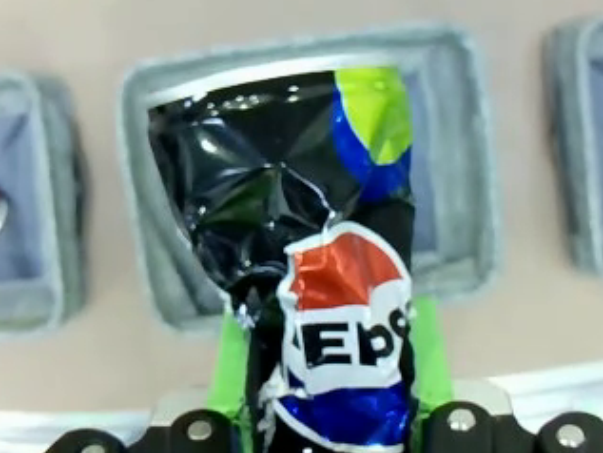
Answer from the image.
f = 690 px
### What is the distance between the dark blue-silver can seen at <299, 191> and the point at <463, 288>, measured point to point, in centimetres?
45.3 centimetres

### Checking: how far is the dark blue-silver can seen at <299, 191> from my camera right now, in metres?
0.122 metres

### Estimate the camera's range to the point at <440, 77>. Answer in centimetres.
58.0 centimetres

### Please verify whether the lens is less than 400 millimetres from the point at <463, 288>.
no

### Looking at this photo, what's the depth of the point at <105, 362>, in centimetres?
63.8 centimetres

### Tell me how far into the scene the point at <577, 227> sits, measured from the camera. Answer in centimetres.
57.9 centimetres

